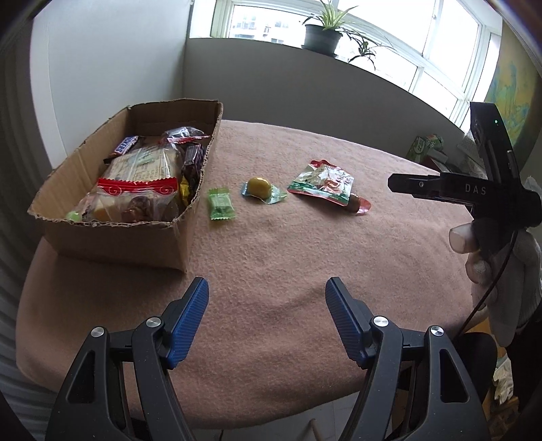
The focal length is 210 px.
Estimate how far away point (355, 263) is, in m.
0.19
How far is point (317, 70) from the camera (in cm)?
60.5
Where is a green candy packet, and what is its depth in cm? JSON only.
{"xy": [219, 196], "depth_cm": 21.3}
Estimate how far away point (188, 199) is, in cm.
17.0
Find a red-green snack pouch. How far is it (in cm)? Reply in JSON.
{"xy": [324, 179], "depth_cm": 25.6}
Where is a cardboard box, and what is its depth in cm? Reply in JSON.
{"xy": [155, 244], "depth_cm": 11.9}
